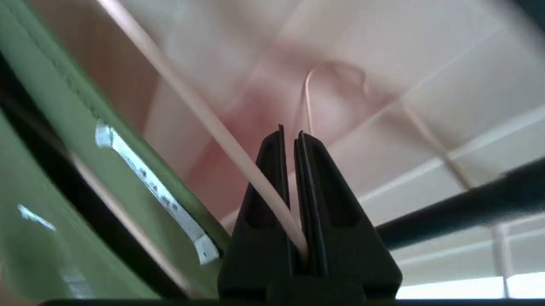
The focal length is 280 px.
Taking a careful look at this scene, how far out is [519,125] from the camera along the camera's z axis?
0.38 meters

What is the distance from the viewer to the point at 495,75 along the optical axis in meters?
0.31

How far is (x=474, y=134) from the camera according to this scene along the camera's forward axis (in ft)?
1.32

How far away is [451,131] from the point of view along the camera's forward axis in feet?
1.30

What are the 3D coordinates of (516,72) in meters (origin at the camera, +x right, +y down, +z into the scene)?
(0.280, -0.092, 0.309)

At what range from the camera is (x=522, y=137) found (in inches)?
16.00

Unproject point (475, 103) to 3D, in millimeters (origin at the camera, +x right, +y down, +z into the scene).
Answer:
(266, -66, 353)

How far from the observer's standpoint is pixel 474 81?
32.1 centimetres

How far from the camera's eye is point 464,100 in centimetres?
35.0

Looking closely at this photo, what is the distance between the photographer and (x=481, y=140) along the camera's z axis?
1.356 feet

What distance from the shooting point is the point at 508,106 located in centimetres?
35.6
